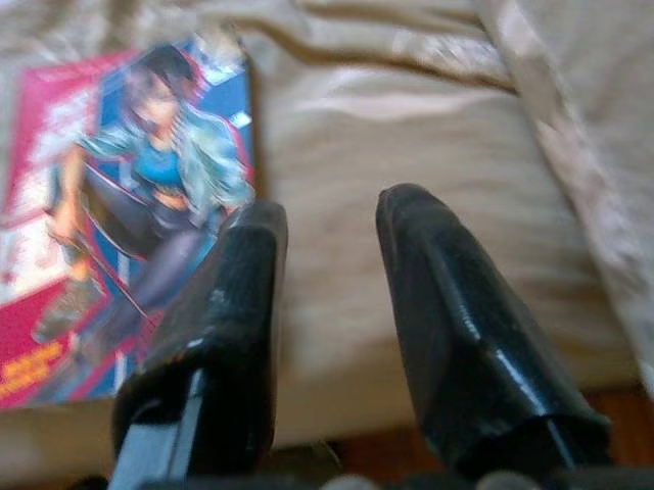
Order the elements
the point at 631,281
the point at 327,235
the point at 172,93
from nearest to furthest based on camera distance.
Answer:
the point at 631,281 → the point at 327,235 → the point at 172,93

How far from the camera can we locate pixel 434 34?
24.1cm

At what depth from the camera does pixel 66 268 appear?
22.1 cm

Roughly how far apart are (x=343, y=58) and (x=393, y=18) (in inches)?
1.58

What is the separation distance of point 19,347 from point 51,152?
0.365 ft

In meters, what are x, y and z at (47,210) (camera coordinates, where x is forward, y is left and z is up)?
(0.231, 0.154, 0.017)

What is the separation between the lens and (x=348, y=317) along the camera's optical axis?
20.1 cm

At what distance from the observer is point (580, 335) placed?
0.622 feet

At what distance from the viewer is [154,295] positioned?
0.212 m

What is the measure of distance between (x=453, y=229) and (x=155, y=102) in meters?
0.228

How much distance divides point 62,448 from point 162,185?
0.487ft

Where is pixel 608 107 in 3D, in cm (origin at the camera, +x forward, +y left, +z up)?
(16.1, -11.4, 5.3)

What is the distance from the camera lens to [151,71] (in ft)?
0.832

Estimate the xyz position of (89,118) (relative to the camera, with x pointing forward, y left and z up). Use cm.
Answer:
(24.7, 13.9, 7.4)

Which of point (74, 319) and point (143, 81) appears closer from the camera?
point (74, 319)

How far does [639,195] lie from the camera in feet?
0.495

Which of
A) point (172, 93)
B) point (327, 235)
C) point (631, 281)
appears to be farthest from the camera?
point (172, 93)

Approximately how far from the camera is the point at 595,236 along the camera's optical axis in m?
0.172

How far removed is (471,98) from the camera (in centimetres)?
22.6

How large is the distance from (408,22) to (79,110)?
0.676ft

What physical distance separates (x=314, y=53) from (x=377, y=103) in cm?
5.4

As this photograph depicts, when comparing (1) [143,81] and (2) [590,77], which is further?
(1) [143,81]

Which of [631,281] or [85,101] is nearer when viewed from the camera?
[631,281]
